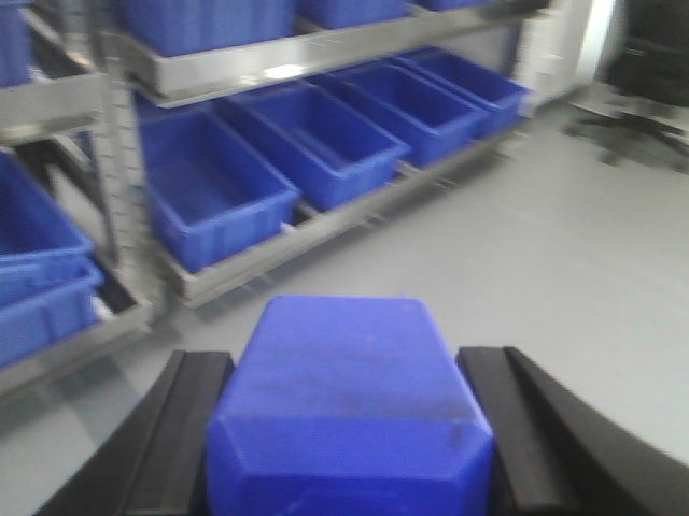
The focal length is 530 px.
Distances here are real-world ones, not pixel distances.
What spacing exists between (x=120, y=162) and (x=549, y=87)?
8.723ft

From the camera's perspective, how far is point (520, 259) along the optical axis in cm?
188.9

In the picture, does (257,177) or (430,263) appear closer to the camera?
(257,177)

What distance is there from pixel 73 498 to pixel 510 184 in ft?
8.122

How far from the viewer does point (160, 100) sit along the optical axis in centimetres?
109.2

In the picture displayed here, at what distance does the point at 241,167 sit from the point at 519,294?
96.0 centimetres

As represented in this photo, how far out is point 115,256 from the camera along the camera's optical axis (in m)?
1.270

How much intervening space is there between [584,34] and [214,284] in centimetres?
284.0

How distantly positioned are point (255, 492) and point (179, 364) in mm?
40

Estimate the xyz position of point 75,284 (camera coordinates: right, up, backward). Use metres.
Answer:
(-0.522, -0.089, -1.050)

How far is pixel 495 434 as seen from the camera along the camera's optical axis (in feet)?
0.296

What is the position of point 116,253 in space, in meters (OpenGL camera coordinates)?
(-0.528, -0.033, -1.251)

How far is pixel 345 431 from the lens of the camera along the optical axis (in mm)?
84

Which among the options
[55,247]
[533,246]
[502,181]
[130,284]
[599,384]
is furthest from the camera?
[502,181]

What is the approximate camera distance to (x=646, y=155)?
2827 millimetres

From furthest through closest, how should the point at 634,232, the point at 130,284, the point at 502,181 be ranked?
the point at 502,181
the point at 634,232
the point at 130,284

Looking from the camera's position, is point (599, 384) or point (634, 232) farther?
point (634, 232)

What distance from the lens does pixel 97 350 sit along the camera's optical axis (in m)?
1.201

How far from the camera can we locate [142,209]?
1.242 m

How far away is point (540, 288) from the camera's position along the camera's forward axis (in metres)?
1.749

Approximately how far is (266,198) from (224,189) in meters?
0.167

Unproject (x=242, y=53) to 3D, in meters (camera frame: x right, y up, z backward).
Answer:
(-0.221, 0.414, -1.185)

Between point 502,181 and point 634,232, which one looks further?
point 502,181
